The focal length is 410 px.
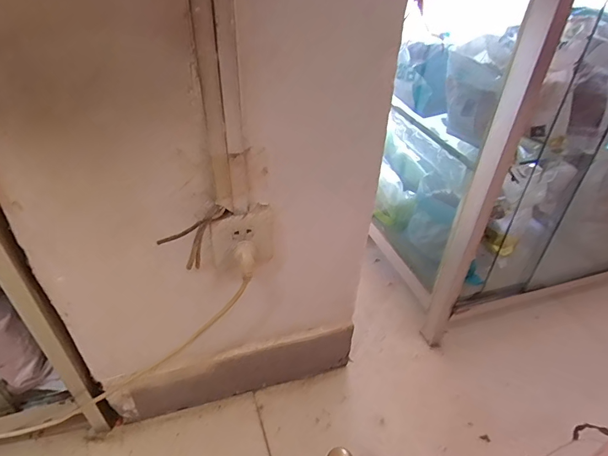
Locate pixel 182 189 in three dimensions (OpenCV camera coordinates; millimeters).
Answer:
(-153, -47, 509)

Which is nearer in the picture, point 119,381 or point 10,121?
point 10,121

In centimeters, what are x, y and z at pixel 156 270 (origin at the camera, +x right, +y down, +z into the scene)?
(-21.1, 6.1, 56.9)

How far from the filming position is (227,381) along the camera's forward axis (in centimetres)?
74.9

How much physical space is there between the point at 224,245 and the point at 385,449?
1.605 ft

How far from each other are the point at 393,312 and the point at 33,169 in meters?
0.775

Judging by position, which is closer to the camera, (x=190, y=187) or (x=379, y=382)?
(x=190, y=187)

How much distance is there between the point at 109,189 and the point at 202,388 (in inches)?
16.93

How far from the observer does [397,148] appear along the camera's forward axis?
104.3 cm

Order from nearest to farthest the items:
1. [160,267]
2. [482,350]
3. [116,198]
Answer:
[116,198] < [160,267] < [482,350]

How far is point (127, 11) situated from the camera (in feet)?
1.283

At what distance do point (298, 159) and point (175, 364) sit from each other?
41.3 centimetres

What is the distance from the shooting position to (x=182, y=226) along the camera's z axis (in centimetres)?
53.9

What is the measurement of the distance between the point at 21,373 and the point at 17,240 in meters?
0.278

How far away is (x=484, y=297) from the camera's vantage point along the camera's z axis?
0.861 meters

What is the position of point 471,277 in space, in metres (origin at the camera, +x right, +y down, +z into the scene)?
(0.354, 0.107, 0.873)

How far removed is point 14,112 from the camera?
402mm

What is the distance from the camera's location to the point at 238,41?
0.422m

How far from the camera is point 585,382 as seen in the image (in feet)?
2.792

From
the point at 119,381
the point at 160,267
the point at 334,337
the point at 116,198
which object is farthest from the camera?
the point at 334,337

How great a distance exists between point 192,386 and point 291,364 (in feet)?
0.632

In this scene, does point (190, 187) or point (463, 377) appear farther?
point (463, 377)

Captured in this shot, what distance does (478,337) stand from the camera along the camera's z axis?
924mm
